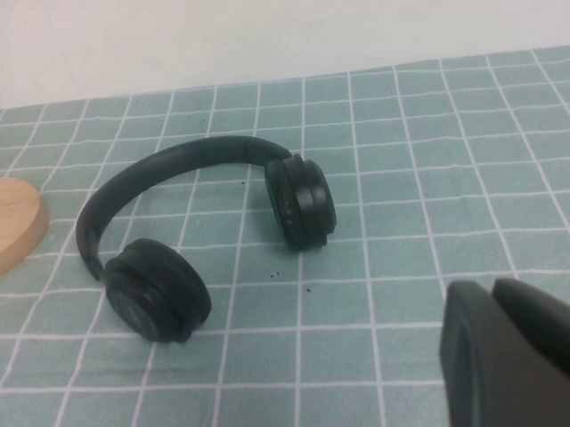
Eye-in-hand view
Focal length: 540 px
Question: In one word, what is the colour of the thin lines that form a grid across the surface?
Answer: White

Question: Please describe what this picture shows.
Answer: A pair of dark over-ear headphones rests on a tiled surface, with part of a round, light-brown object at the left edge and a dark, blurred gripper part at the lower right.

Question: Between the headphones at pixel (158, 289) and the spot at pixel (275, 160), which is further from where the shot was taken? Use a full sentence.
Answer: Between the spot at pixel (275, 160) and the headphones at pixel (158, 289), the one lying at greater depth is the spot at pixel (275, 160).

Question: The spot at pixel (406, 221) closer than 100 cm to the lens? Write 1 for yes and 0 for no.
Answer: 1

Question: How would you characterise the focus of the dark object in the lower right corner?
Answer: Blurred and out of focus

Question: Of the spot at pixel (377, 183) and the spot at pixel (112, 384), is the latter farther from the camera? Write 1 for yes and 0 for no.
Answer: 0

